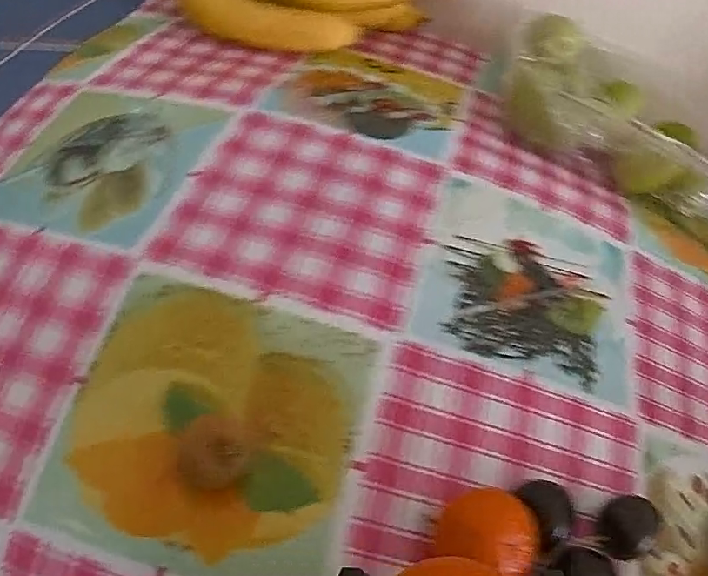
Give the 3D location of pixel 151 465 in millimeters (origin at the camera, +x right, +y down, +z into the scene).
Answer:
(-75, 59, 176)

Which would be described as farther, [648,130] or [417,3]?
[417,3]

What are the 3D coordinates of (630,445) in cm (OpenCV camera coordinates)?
(12.7, 6.8, 21.5)

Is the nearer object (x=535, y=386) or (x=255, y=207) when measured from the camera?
(x=535, y=386)

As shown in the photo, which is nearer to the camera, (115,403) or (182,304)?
(115,403)

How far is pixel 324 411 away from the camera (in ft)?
0.657

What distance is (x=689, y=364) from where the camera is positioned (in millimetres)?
256

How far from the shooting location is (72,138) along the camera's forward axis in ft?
0.906

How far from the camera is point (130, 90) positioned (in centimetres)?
30.9

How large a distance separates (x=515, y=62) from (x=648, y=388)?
0.213 m

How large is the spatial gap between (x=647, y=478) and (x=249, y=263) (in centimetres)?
20.6

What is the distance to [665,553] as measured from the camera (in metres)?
0.184

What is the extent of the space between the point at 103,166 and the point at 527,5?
1.121 feet

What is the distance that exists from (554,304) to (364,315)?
3.94 inches

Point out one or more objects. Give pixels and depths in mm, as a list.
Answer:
- checked tablecloth [297,204]: 266 mm

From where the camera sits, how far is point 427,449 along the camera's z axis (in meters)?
0.198

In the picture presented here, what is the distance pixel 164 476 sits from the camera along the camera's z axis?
6.85 inches

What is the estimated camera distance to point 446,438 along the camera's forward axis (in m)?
0.202
